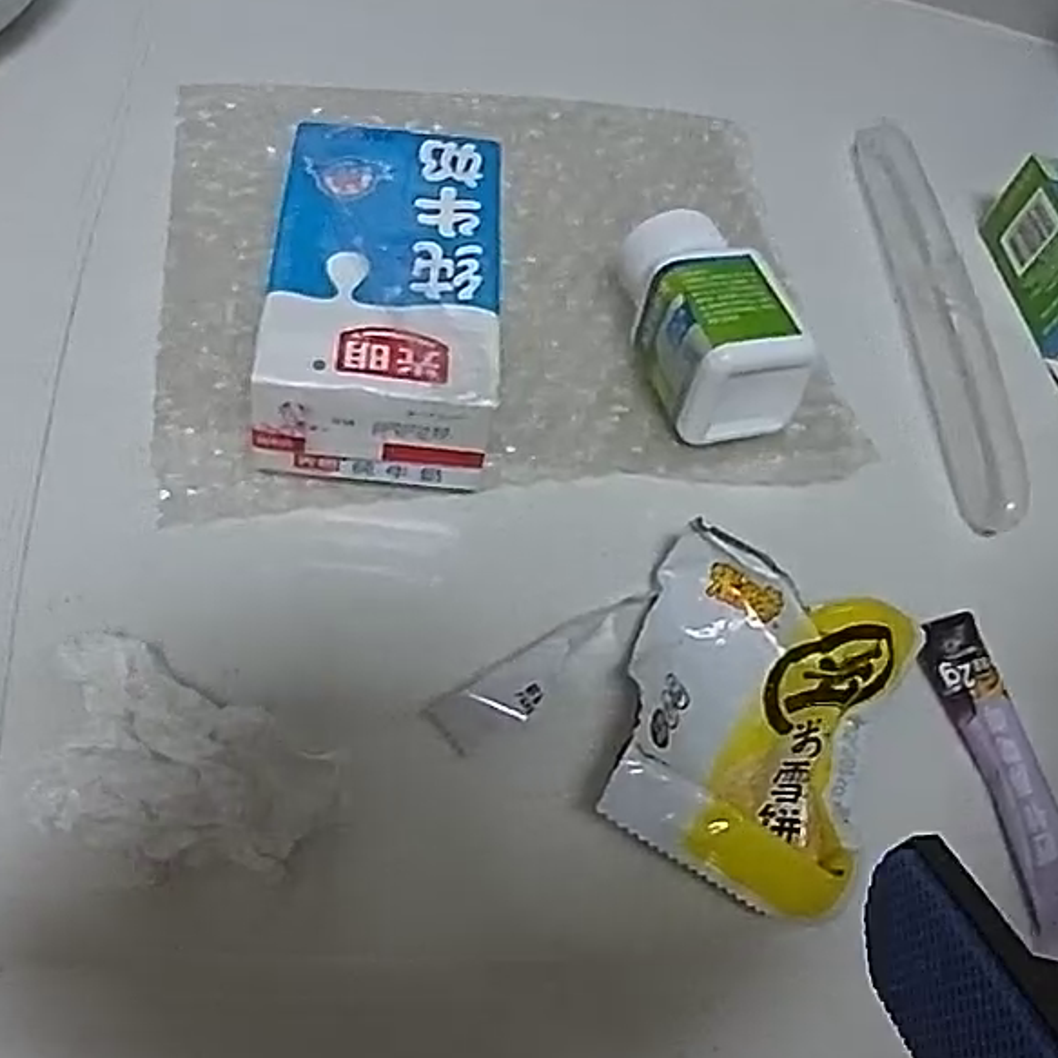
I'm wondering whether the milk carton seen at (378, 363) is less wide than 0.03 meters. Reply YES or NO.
NO
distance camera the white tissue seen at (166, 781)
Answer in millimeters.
~269 millimeters
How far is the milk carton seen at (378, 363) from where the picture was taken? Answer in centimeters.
~28.4 centimeters
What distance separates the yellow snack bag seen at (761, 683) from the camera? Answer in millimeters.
~297 millimeters
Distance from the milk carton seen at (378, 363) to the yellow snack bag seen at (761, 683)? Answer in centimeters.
~13.5 centimeters
